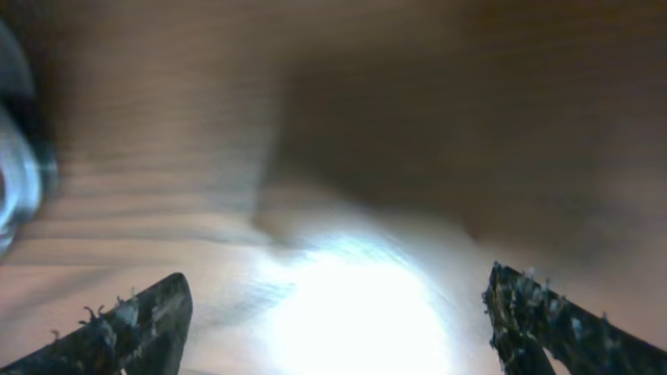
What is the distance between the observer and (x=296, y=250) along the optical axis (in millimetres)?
129

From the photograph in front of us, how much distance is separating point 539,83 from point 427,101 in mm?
35

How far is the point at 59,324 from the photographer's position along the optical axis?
0.154m

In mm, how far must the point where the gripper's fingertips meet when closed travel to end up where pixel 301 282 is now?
38

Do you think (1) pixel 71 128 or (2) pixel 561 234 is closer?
(2) pixel 561 234

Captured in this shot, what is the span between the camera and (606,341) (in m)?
0.063

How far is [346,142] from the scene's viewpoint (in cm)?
11.9

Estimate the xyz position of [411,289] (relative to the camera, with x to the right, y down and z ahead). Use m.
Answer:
(0.030, 0.038, 0.125)

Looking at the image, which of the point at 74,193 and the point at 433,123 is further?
the point at 74,193

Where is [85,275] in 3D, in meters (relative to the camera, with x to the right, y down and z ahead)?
(-0.107, 0.039, 0.147)

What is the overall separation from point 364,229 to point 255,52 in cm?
7.4

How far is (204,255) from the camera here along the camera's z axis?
0.445ft

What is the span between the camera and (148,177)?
133mm

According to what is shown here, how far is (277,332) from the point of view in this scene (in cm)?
13.7

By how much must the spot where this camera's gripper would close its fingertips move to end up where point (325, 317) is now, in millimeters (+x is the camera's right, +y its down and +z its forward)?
(-2, 17, 38)

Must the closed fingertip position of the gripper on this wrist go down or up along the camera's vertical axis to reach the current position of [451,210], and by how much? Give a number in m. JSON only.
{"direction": "up", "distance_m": 0.026}

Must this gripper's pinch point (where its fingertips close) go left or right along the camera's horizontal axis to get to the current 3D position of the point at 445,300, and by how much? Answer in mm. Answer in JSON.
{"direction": "right", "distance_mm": 42}

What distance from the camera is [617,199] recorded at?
0.109 metres

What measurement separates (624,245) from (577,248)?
0.014 metres

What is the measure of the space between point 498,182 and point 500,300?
0.041 meters

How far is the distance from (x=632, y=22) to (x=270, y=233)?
0.440 ft

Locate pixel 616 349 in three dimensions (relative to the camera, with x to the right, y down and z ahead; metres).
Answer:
(0.052, 0.029, 0.060)

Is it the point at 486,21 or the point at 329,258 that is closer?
the point at 486,21

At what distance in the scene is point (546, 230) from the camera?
0.373 feet

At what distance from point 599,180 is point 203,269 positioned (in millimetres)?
146
